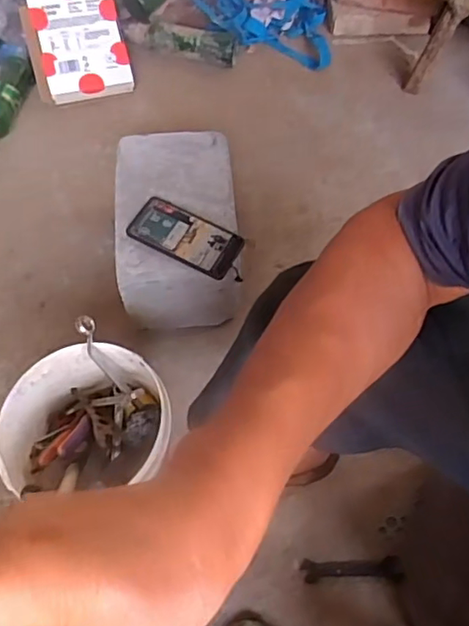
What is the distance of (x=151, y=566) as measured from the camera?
19.3 cm

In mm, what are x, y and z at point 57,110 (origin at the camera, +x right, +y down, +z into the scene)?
(-364, -419, 1121)

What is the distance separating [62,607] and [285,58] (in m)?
1.207

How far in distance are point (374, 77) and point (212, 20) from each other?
1.251 feet

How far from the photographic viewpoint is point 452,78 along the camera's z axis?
107.4 centimetres

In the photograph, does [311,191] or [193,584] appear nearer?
[193,584]

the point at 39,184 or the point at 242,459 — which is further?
the point at 39,184

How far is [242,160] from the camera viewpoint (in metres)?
1.056

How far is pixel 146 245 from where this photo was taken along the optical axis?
785 mm

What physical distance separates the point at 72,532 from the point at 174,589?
0.041m

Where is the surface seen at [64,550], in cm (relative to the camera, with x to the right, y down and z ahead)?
(-5.5, 7.7, 18.4)

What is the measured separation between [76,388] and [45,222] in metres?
0.379

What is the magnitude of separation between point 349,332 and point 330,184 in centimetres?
78.9

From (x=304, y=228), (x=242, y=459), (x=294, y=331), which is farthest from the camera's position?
(x=304, y=228)

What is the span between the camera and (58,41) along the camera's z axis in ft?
3.581

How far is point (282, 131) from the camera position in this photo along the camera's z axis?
109.4cm

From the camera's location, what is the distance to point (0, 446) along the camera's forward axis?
68.7 cm

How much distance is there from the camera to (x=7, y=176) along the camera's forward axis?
1066 millimetres

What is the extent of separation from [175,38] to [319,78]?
0.320 metres

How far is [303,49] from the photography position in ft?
3.809

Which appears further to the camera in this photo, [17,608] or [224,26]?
[224,26]

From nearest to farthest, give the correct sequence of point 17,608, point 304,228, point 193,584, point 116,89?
point 17,608
point 193,584
point 304,228
point 116,89

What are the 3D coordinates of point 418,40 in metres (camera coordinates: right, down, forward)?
(0.399, -0.590, 1.130)
